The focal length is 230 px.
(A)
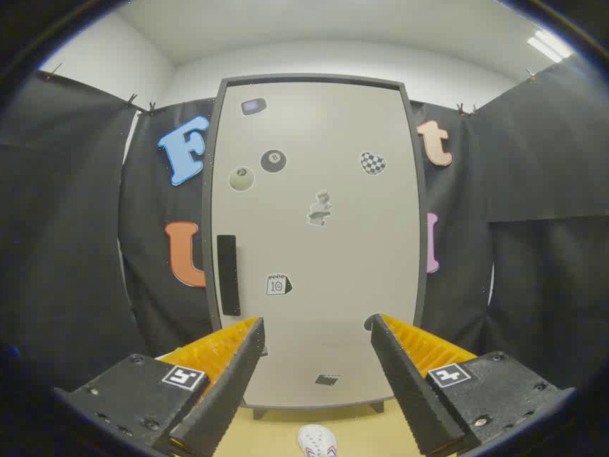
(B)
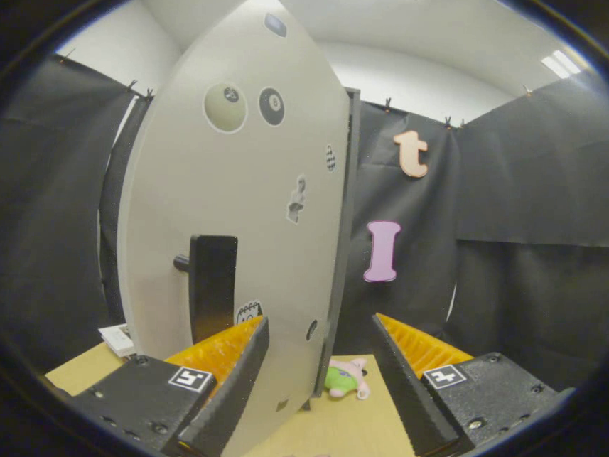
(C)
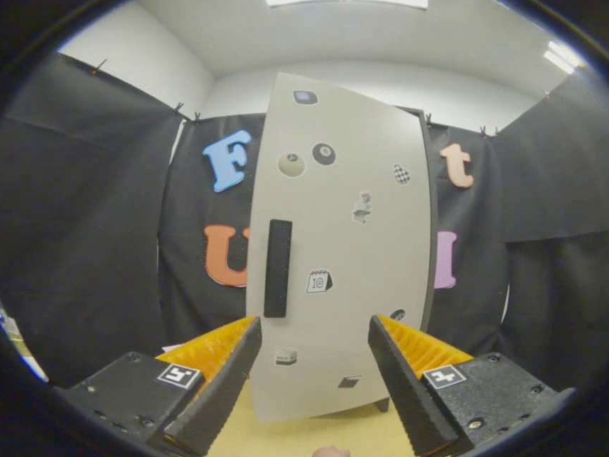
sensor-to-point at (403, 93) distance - 123.8cm.
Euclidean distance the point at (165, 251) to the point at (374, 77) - 189.0cm.
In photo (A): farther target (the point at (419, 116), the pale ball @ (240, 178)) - The point at (419, 116).
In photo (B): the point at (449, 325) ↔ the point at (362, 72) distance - 185.4cm.
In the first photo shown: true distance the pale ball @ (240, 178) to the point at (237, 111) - 15.4cm.
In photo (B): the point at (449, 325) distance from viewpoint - 99.5cm.
